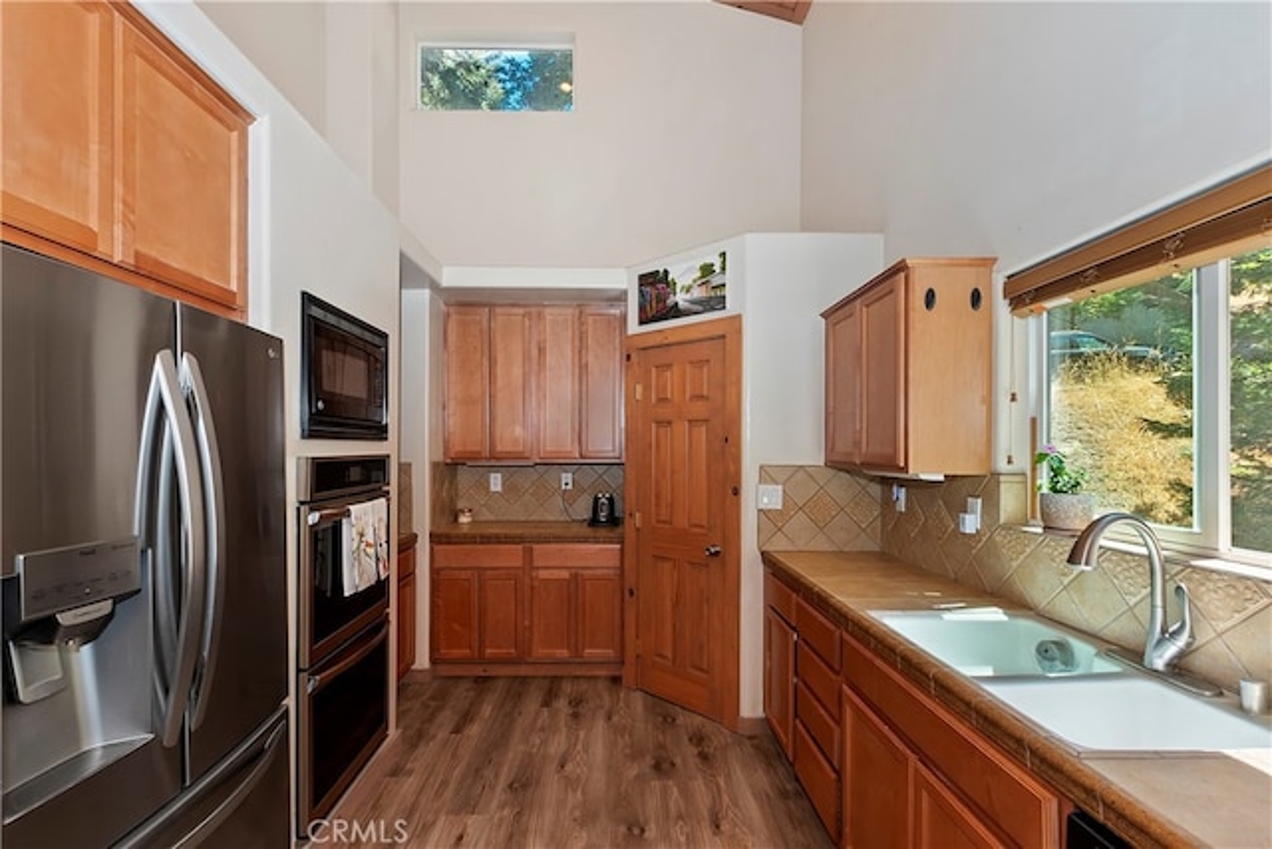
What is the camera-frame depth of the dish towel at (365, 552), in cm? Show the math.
Opposite edges: (364, 502), (365, 589)
Physical span parallel to the image plane ≈ 34.0 cm
Apparent span = sqrt((365 - 364)^2 + (589 - 502)^2) = 87 px
Focal length ≈ 610 px
Distance from the camera = focal length * physical span / apparent span = 610 * 34.0 / 87 = 238.4 cm
